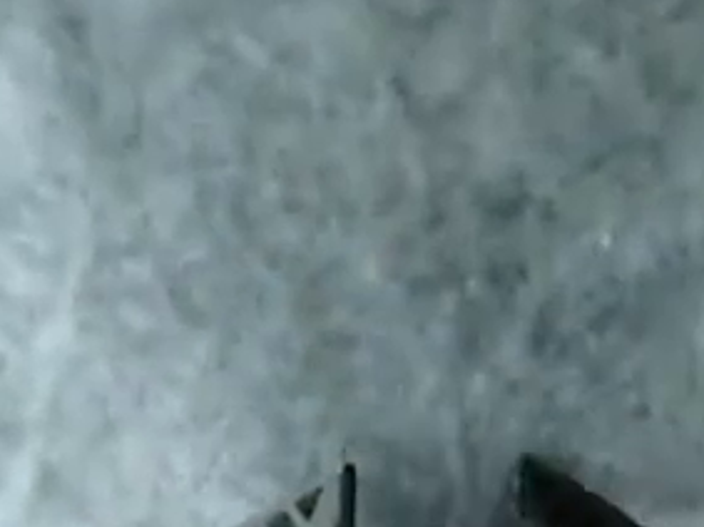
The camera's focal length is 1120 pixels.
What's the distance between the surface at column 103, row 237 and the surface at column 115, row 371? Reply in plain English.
About 15 millimetres.

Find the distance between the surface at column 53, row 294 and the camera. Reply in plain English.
Its depth is about 126 millimetres.

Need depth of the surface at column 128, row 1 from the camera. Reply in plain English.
About 118 millimetres from the camera.

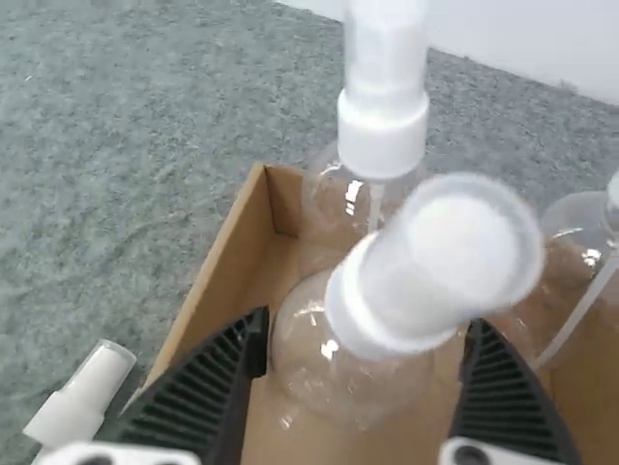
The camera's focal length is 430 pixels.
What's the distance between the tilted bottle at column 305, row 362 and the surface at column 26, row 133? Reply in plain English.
About 247 millimetres.

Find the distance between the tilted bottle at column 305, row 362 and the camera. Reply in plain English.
Its depth is about 113 millimetres.

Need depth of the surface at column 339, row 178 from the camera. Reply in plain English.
About 132 millimetres from the camera.

